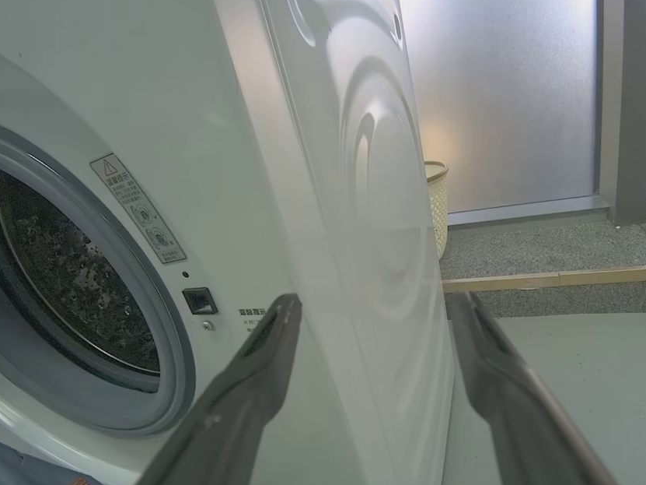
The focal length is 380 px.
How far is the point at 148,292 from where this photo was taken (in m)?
0.33

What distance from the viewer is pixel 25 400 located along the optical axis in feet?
1.68

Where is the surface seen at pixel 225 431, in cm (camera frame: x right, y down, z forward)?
(-1.8, 3.6, 7.4)

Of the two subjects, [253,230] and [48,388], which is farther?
[48,388]

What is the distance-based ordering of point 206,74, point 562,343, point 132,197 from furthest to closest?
point 562,343 → point 132,197 → point 206,74

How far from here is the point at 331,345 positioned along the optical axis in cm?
28.3

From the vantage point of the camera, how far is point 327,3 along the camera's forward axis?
310 millimetres

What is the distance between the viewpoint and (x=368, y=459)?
32.8 centimetres

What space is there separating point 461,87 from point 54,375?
1.08 meters

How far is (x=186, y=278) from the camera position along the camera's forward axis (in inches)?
12.33

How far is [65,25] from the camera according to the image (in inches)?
9.16

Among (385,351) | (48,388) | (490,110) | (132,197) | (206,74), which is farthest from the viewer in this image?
(490,110)

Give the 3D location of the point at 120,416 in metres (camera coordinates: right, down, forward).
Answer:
(-0.225, 0.195, 0.451)

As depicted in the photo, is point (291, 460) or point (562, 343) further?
point (562, 343)

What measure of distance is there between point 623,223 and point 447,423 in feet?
2.42

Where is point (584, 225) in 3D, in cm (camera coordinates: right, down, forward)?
(74.0, -5.0, 98.9)

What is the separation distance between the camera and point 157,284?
0.33 meters

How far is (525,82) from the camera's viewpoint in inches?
38.20

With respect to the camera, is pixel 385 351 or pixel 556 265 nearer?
pixel 385 351

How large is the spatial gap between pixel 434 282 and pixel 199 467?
2.073ft

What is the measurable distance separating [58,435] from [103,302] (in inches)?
6.93

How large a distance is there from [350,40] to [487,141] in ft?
2.84

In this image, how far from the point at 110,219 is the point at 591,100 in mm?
1136
